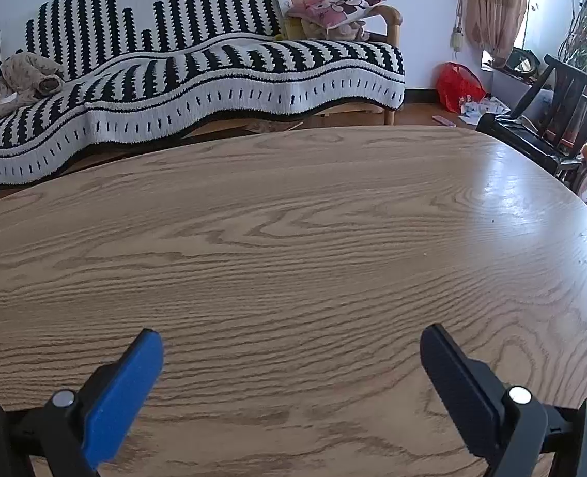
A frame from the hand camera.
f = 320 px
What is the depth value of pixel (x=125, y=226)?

Maybe 28.9 cm.

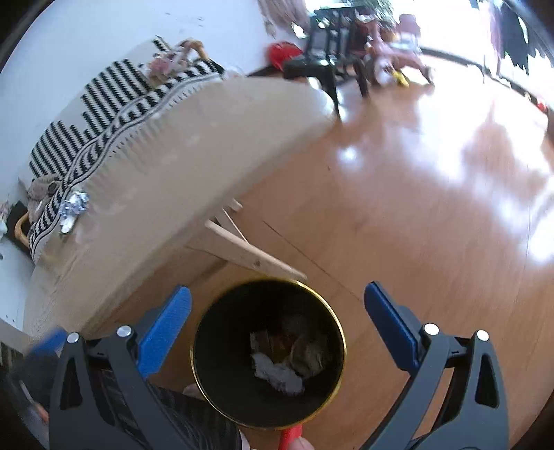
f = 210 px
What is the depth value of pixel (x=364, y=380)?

Maybe 41.6 cm.

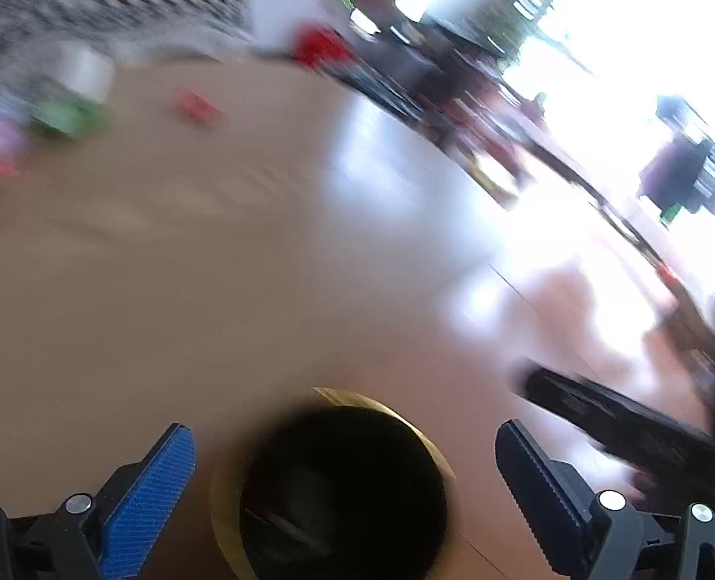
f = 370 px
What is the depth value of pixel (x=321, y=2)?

Maybe 188.4 cm.

